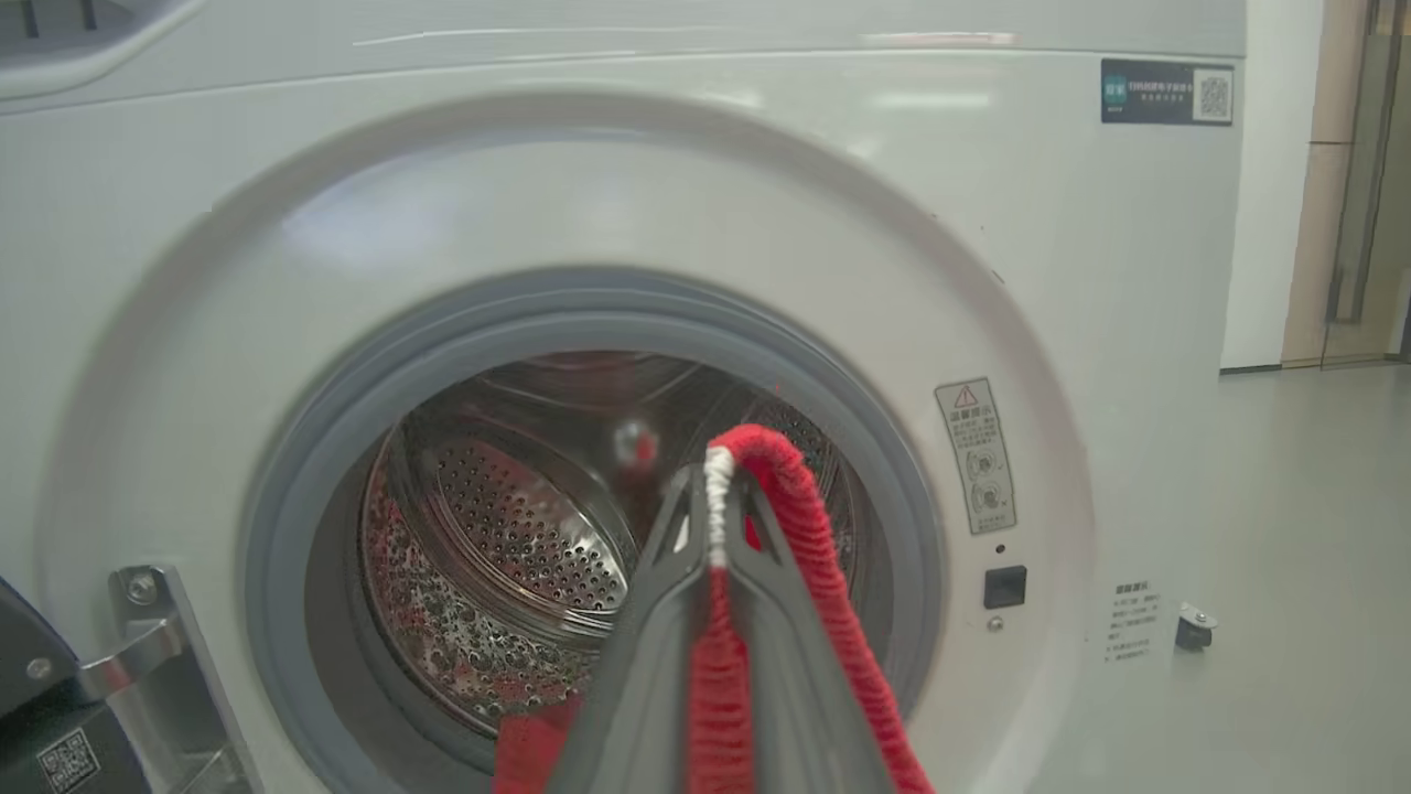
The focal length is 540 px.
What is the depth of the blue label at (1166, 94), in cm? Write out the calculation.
Physical span ≈ 2.4 cm
Endpoints: (1166, 125), (1168, 62)
Span in the image = √((1168 − 1166)² + (125 − 62)²) = 63 px
Depth = focal length × physical span ÷ span in the image = 540 × 2.4 ÷ 63 = 20.6 cm
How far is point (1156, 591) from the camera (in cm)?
25.7
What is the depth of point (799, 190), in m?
0.201
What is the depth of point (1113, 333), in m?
0.228
